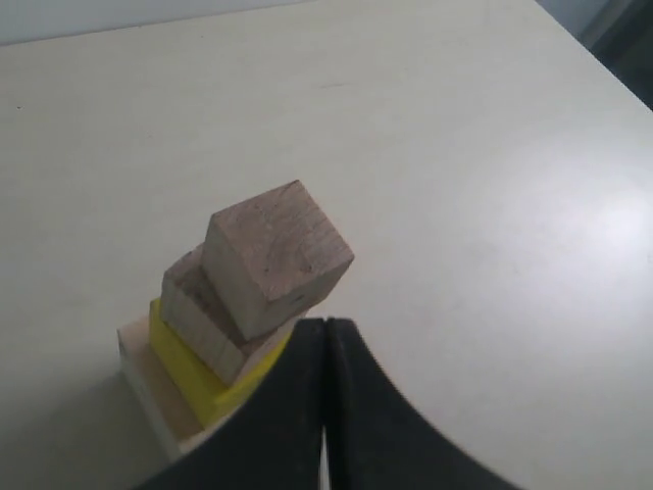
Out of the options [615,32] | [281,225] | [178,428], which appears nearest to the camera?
[281,225]

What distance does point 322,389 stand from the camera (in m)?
0.096

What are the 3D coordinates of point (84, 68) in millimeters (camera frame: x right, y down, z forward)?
(-233, -149, 491)

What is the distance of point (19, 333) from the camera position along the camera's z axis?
1.147 feet

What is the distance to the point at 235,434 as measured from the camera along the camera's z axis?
0.231 ft

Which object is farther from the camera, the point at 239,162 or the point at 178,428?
the point at 239,162

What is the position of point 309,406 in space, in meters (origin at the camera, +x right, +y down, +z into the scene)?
(-0.002, 0.029, 0.079)

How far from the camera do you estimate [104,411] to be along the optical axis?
0.339 meters

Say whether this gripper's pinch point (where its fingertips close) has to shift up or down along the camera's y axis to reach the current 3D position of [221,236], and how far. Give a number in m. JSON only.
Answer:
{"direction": "up", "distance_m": 0.027}

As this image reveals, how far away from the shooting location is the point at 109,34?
20.68 inches

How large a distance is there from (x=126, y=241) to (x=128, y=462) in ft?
0.540

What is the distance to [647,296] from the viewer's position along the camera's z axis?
0.545 m

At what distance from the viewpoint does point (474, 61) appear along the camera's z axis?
692 millimetres

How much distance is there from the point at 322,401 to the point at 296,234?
90mm

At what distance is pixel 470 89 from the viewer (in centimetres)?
65.6

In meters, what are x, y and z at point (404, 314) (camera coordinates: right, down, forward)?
(0.071, 0.082, 0.445)

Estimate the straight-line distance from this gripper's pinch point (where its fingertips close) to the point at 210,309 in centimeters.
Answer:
9.3

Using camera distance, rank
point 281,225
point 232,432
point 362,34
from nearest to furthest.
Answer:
point 232,432
point 281,225
point 362,34

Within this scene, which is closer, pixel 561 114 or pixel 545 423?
pixel 545 423

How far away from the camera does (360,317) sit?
16.97 inches

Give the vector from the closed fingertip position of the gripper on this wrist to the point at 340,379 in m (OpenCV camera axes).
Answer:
(0.001, -0.004, -0.032)

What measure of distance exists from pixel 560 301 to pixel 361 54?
0.367m

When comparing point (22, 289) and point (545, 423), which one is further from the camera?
point (545, 423)

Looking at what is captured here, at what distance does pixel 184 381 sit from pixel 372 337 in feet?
0.655

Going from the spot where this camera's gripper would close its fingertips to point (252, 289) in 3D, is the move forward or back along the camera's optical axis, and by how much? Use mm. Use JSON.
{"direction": "forward", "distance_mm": 51}

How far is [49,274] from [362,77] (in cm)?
40.2
